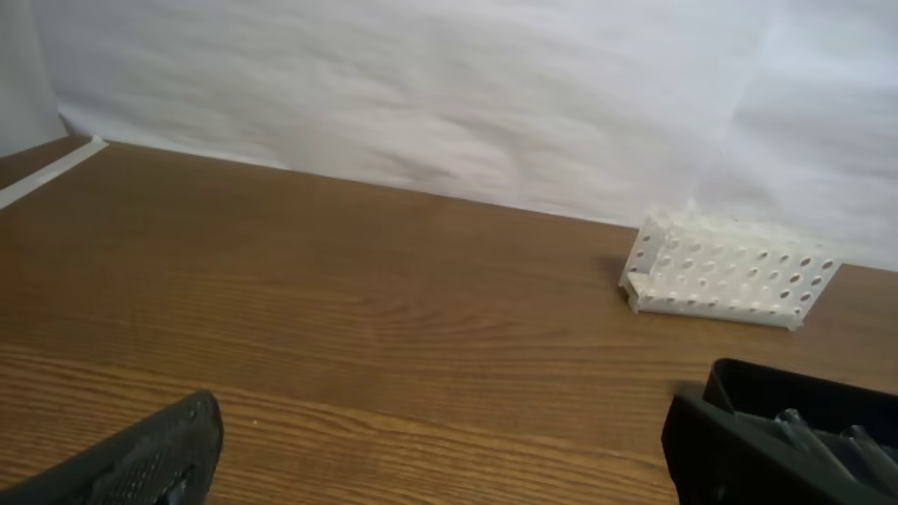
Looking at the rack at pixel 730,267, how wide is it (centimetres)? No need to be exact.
About 10 cm.
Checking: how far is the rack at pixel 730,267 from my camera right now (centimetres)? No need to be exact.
About 44 cm.
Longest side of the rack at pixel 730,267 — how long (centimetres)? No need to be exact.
About 19 cm.
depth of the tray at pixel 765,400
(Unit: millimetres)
About 341 mm.
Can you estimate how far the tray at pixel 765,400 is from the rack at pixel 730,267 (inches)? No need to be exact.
About 6 in.
